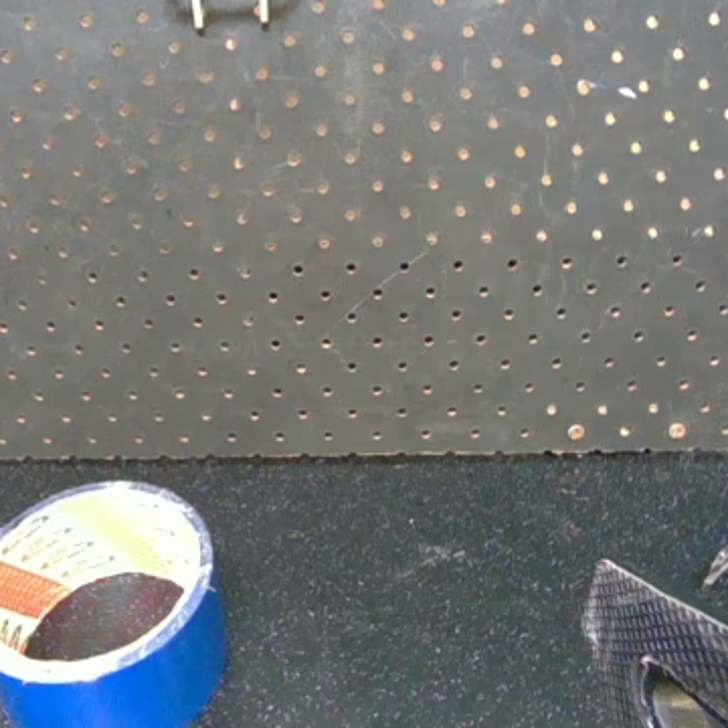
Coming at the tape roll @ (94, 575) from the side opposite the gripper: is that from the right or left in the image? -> left
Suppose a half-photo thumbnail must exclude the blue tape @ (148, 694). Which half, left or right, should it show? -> right
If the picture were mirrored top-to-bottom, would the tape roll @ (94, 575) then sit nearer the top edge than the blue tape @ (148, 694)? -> no
